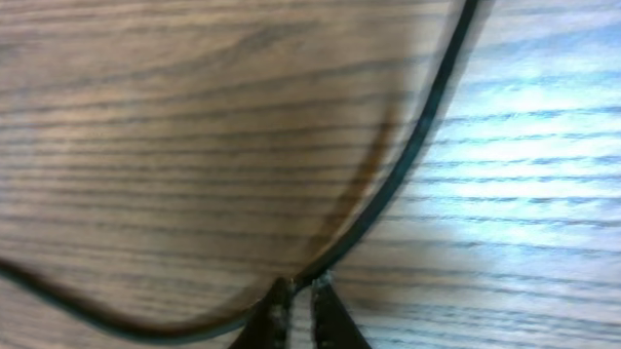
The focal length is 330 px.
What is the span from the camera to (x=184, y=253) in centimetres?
12.0

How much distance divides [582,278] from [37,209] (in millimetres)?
192

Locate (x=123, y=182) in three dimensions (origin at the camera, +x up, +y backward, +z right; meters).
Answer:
(-0.003, -0.123, -0.070)

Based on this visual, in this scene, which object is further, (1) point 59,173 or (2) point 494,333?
(1) point 59,173

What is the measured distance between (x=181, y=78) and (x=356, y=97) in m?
0.061

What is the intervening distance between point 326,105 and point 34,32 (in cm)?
11.9

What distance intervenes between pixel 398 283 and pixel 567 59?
0.079 meters

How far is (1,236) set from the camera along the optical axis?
138mm

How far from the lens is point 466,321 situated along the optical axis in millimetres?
100

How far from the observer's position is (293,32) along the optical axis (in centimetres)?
10.6

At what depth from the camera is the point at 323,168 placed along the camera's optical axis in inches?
4.18

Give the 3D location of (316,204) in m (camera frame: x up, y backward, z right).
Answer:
(-0.010, -0.108, 0.002)

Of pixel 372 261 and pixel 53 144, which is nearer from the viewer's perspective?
pixel 372 261

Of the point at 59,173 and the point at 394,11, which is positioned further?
the point at 59,173

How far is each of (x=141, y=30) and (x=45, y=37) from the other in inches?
1.68

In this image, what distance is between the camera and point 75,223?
130 mm

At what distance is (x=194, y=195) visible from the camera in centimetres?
11.7

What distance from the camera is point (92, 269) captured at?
130 mm

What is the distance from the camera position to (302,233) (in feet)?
0.359

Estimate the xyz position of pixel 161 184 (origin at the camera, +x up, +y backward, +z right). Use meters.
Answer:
(-0.004, -0.120, -0.054)

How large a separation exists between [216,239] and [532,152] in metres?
0.102
